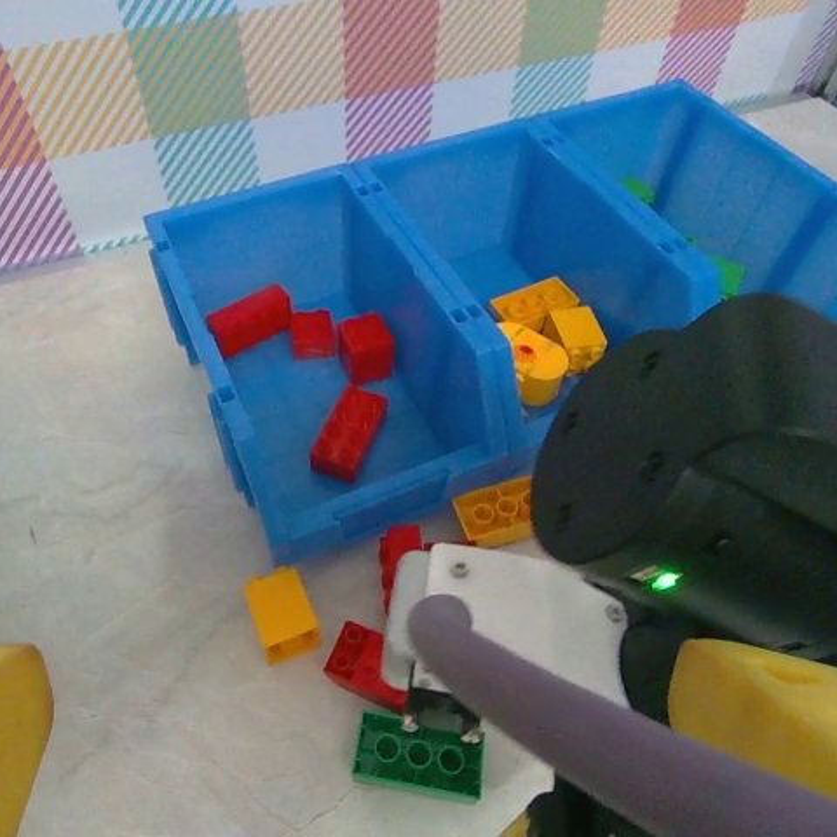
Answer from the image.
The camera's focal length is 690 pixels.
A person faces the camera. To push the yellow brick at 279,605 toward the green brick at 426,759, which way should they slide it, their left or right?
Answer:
Left.
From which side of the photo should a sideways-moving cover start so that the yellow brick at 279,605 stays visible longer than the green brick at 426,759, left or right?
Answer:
Right.
